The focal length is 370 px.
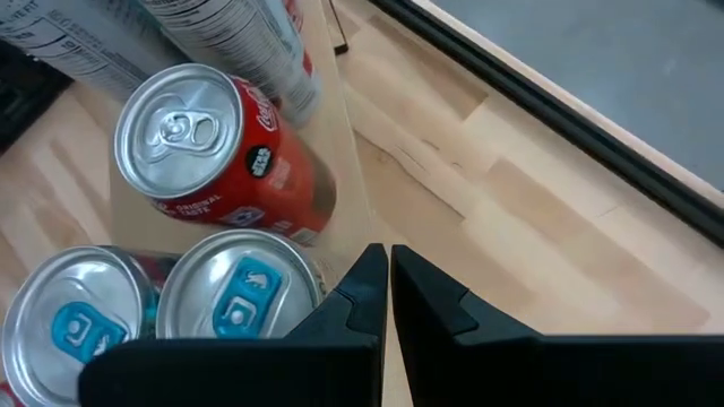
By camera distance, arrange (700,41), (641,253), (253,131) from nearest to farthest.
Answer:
(253,131) → (641,253) → (700,41)

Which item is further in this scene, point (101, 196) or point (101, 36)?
point (101, 196)

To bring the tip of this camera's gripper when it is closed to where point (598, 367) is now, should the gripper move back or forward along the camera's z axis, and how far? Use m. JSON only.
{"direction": "back", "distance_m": 0.075}

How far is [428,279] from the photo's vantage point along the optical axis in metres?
0.080

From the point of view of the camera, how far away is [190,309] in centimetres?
11.0

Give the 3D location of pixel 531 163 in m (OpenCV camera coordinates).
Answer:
(0.175, -0.038, 0.373)

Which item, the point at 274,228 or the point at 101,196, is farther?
the point at 101,196

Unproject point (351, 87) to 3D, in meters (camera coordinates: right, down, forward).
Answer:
(-0.010, -0.133, 0.433)

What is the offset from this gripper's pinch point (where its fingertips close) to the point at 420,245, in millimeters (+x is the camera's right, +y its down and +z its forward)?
(51, 28, 268)

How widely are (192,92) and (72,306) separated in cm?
8.5

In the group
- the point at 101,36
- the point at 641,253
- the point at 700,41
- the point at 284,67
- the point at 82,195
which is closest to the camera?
the point at 101,36

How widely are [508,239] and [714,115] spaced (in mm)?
1253

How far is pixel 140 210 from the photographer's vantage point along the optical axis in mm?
278

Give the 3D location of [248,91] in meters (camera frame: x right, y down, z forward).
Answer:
(-0.044, -0.043, 0.145)

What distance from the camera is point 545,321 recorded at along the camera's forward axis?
0.340 m

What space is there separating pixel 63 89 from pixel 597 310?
709mm

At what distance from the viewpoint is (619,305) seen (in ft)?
1.086

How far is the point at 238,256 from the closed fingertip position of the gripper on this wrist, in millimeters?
47

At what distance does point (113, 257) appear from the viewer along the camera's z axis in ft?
0.387

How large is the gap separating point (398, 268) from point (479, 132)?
0.334 metres

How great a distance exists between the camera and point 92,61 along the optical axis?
0.171 m

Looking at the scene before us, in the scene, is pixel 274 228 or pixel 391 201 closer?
pixel 274 228

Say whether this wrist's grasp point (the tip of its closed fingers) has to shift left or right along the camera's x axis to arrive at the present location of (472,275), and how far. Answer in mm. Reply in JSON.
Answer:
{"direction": "right", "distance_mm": 100}

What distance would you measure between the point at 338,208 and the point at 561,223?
9.27 inches

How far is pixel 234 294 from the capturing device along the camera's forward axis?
10.8 cm

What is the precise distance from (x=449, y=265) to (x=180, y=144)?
292 millimetres

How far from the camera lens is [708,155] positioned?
3.624 feet
